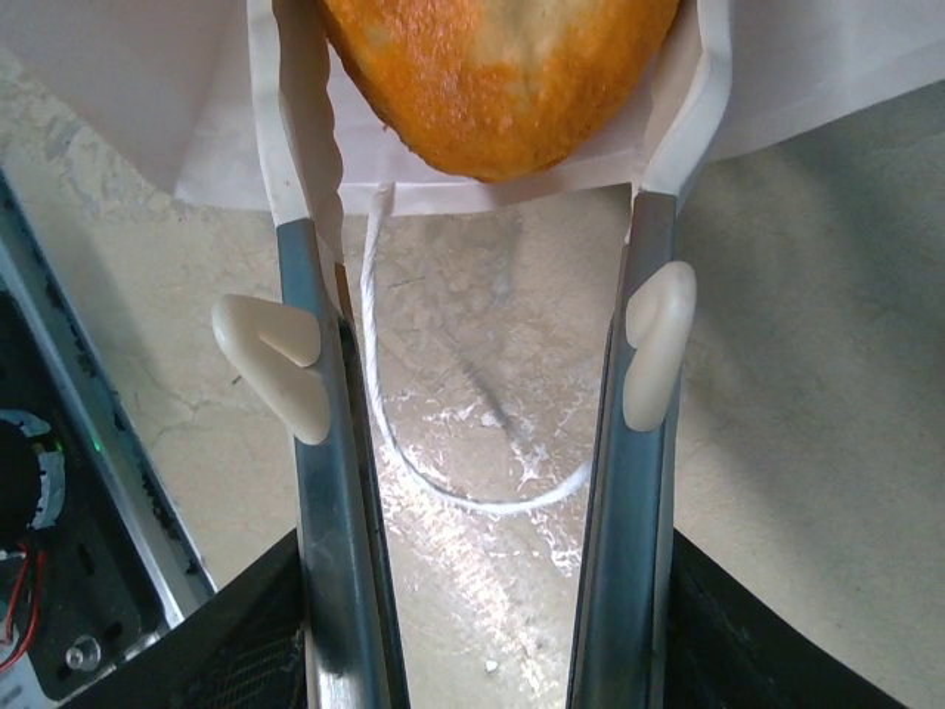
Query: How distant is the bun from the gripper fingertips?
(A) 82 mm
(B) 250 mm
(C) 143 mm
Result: (A)
